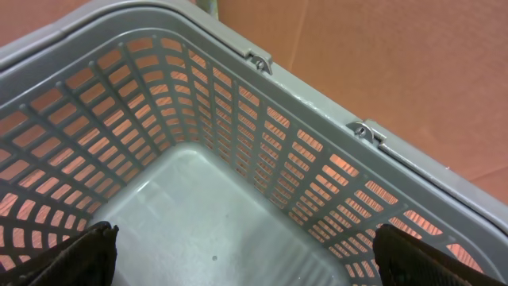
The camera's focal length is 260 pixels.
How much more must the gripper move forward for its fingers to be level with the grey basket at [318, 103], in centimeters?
13.5

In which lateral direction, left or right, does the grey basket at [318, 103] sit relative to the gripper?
right

